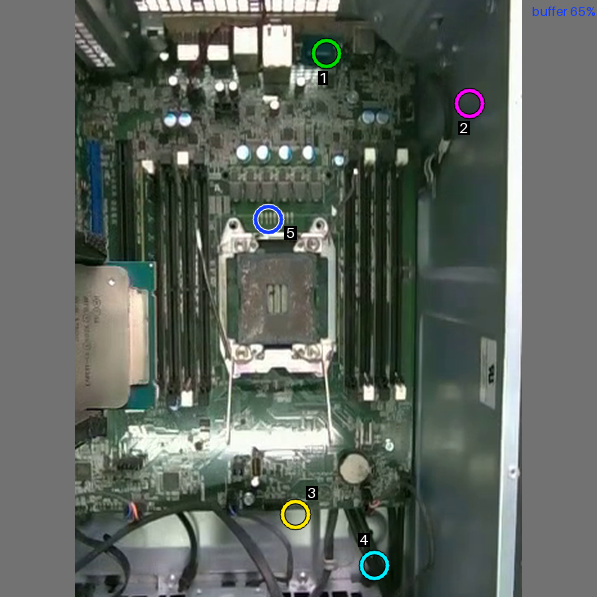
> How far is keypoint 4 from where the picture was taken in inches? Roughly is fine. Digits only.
14
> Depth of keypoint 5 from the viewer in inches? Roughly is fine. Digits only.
13
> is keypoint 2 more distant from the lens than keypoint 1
No
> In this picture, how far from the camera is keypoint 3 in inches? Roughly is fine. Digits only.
14
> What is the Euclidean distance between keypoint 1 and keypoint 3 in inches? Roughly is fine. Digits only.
12
